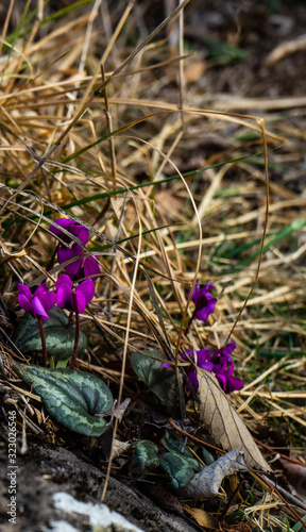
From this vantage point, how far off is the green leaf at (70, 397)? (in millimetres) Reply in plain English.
Measured from the camera, the green leaf at (70, 397) is 330 millimetres away.
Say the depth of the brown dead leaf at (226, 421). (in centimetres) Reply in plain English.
The brown dead leaf at (226, 421) appears at a camera distance of 35.4 centimetres.
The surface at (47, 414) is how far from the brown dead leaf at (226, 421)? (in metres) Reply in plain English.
The direct distance between the brown dead leaf at (226, 421) and the surface at (47, 414) works out to 0.087 metres.
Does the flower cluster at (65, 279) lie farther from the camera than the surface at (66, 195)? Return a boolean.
false
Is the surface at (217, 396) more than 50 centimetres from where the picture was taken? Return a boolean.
false
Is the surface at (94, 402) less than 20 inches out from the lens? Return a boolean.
true
